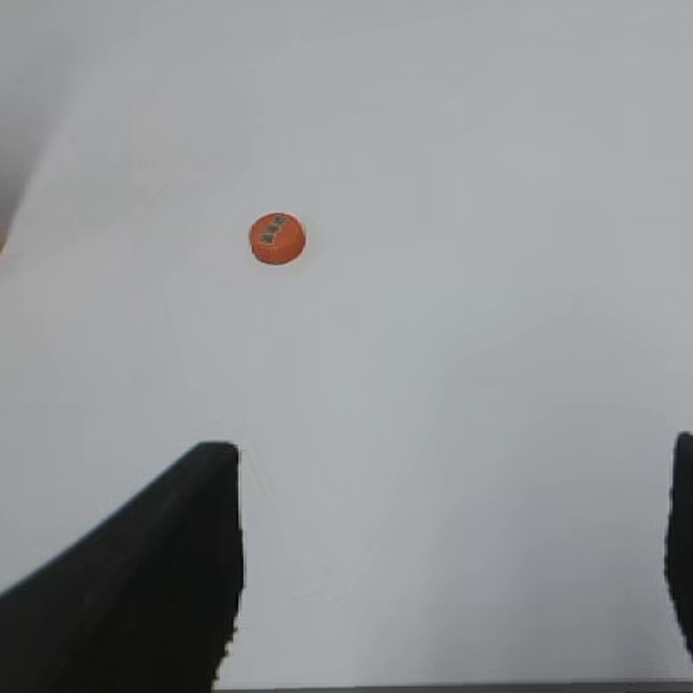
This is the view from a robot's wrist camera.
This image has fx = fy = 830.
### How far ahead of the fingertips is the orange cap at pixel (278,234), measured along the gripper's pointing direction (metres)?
About 0.341 m.

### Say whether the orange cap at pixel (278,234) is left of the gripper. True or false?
True.

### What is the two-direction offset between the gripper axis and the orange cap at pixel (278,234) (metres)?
0.093 m to the left, 0.068 m down.

